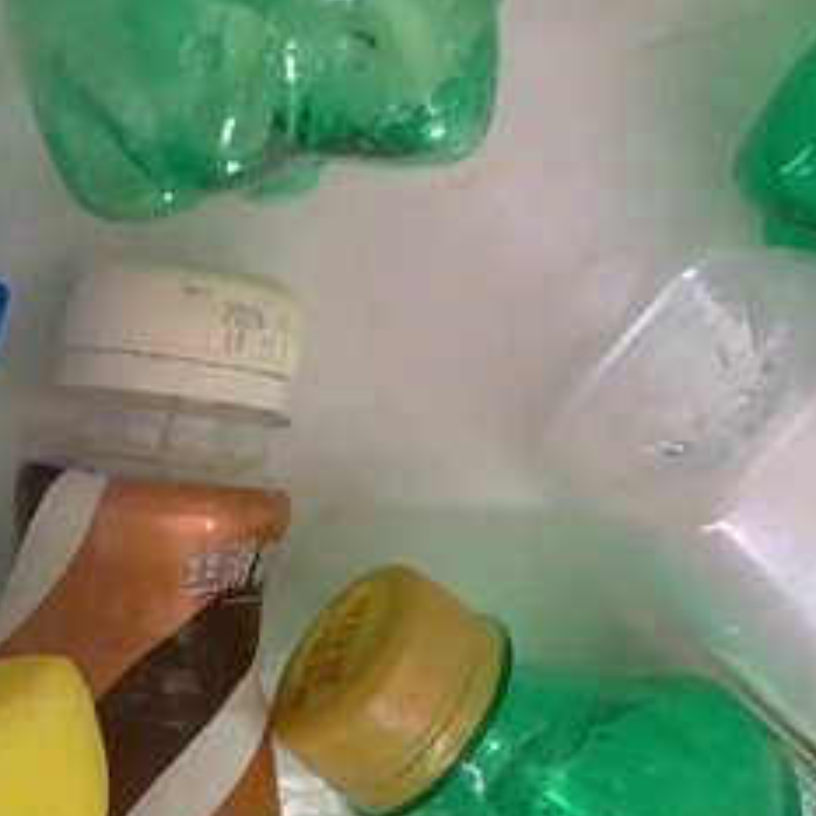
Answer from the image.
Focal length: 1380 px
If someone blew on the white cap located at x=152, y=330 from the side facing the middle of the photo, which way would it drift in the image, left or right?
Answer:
Left.
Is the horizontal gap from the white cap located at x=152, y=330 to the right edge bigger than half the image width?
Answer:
Yes.
